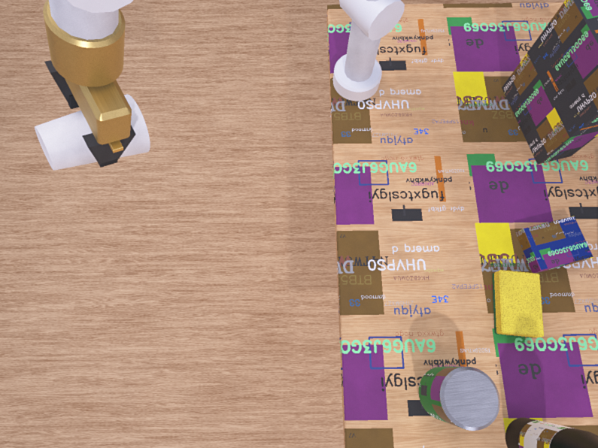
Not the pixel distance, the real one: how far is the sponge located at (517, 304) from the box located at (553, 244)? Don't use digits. Twelve centimetres
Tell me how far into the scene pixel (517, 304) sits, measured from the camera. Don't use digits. Sixty-six centimetres
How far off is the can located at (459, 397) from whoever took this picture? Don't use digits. Fifty-four centimetres
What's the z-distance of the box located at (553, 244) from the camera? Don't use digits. Sixty-nine centimetres
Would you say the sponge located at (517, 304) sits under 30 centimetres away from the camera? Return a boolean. False
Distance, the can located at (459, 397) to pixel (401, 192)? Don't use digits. Thirty-four centimetres
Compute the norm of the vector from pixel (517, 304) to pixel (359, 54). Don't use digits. Forty-six centimetres
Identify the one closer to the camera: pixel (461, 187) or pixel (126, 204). Pixel (461, 187)
